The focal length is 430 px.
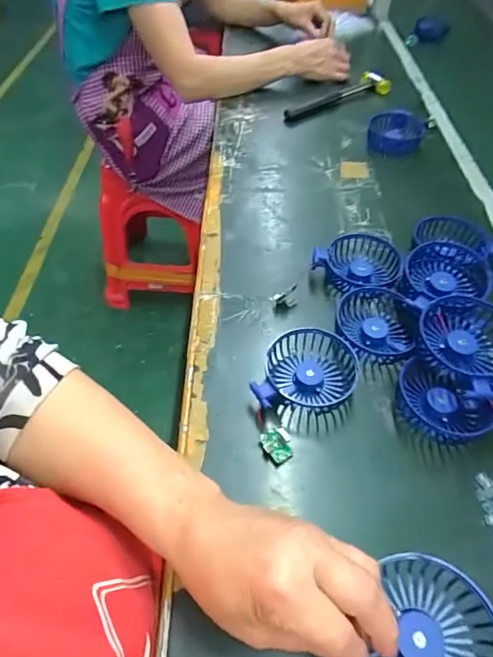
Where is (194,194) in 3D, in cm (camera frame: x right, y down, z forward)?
(-13.4, -34.4, 110.5)

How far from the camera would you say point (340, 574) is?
0.24 metres

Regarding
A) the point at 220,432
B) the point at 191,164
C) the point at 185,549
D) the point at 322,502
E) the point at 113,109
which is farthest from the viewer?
the point at 191,164

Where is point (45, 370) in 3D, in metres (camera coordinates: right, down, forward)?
(-0.146, 0.030, 0.313)

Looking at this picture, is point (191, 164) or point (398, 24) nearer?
point (191, 164)

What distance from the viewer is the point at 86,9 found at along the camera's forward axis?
0.76 metres

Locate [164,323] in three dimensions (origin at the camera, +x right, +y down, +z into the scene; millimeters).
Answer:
(-259, -17, 1351)

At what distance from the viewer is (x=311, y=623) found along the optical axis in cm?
22.6

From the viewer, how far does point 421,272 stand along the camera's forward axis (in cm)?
48.5

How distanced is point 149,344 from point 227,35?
84.6 cm

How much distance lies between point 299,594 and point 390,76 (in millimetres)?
870

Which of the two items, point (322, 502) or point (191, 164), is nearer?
point (322, 502)

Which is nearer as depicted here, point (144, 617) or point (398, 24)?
point (144, 617)

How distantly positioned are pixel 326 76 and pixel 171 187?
1.414ft

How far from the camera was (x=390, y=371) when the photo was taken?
0.44 metres

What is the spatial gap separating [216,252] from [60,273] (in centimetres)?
125.4

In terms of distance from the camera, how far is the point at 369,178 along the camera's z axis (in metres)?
0.65

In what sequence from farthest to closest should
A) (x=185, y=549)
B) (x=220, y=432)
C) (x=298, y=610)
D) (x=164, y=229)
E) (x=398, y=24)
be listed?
(x=164, y=229) → (x=398, y=24) → (x=220, y=432) → (x=185, y=549) → (x=298, y=610)

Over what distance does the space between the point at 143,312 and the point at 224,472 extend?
106.7 centimetres

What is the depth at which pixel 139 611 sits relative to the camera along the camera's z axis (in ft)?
0.87

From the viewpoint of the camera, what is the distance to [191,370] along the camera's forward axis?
447mm

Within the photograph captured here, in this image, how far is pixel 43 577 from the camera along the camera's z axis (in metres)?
0.22
